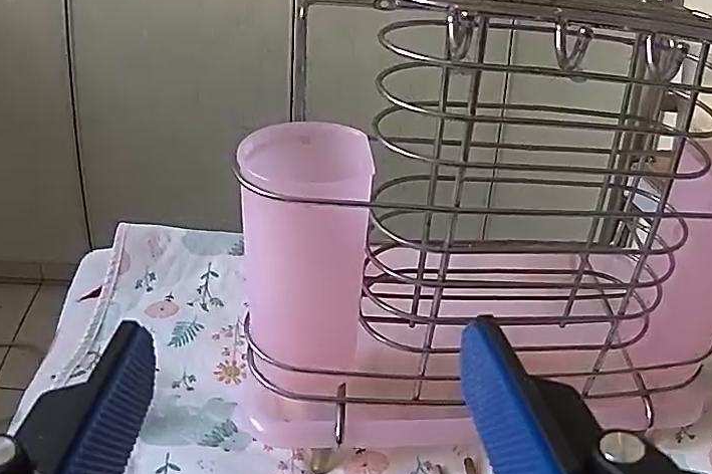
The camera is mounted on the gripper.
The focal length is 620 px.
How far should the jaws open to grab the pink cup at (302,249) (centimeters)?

5.3 cm.

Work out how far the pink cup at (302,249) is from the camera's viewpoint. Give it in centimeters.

26.1 cm.

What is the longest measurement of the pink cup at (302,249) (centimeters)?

12.0 cm.

